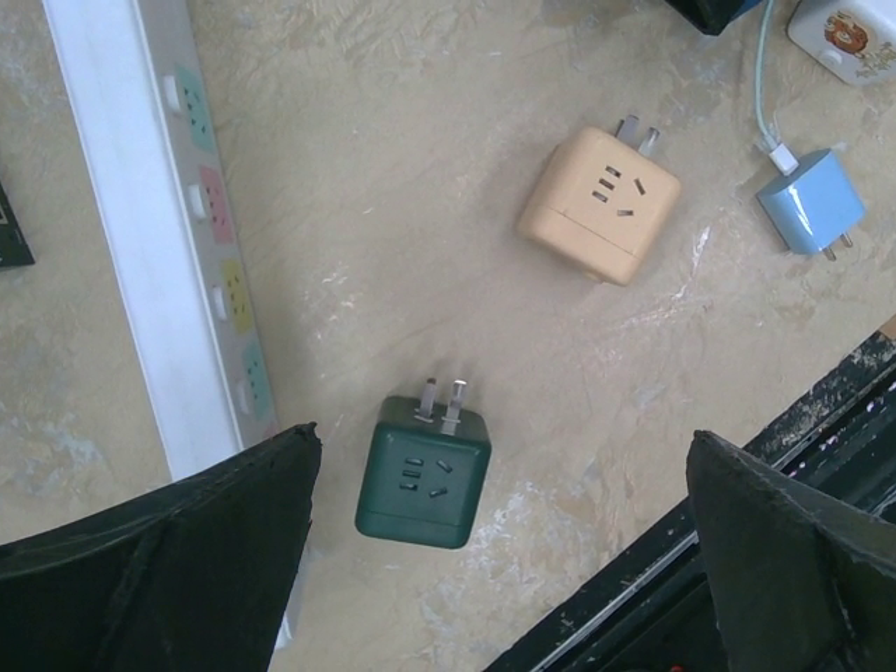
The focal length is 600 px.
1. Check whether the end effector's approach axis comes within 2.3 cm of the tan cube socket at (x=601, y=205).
No
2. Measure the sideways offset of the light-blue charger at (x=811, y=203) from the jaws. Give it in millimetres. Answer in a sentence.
The horizontal offset in the image from the tool tip to the light-blue charger at (x=811, y=203) is 158 mm to the right.
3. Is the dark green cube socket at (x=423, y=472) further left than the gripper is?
Yes
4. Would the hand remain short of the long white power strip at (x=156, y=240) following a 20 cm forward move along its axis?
No
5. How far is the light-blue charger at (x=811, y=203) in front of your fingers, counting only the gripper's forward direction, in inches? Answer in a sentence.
The axial distance from the jaws to the light-blue charger at (x=811, y=203) is 7.5 in.
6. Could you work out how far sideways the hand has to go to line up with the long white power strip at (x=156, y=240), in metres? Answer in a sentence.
The left/right displacement of the long white power strip at (x=156, y=240) relative to the tool tip is 0.136 m to the left.
